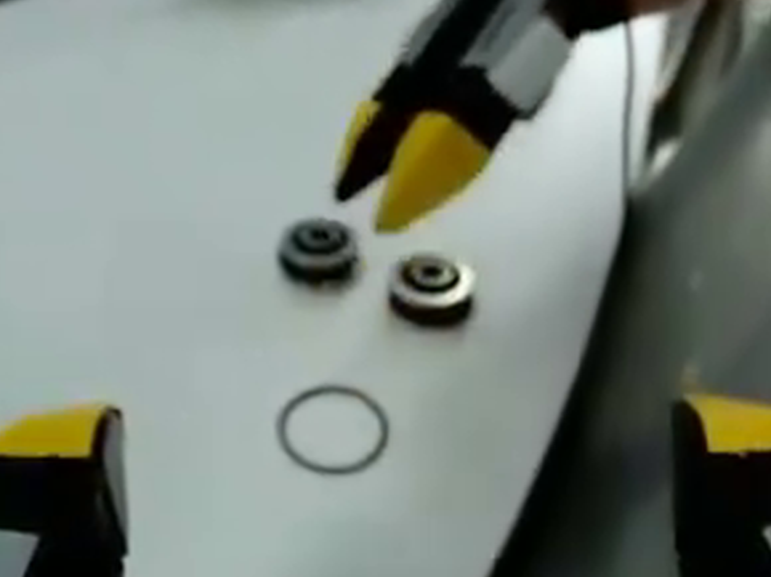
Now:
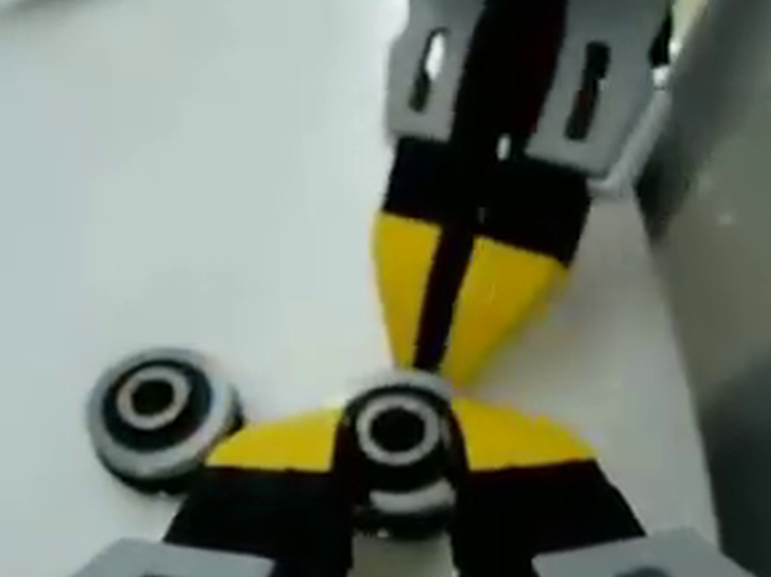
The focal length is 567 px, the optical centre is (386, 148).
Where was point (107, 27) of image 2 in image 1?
[303, 33]
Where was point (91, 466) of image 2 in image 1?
[268, 268]
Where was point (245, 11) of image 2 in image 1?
hidden
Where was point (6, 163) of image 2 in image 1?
[226, 112]
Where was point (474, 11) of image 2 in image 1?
moved
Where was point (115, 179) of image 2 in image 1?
[305, 139]
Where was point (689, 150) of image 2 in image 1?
[669, 202]
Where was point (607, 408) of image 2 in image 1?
[542, 309]
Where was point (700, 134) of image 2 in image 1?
[677, 192]
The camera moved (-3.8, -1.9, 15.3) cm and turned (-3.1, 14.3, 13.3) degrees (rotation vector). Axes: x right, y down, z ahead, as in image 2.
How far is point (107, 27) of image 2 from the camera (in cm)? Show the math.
Match in image 1: (303, 33)
Lens distortion: too large to triangulate
Depth by eye ≈ 51.1 cm
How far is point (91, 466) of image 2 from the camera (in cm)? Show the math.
Match in image 1: (268, 268)
Lens distortion: too large to triangulate
Depth by eye ≈ 12.6 cm
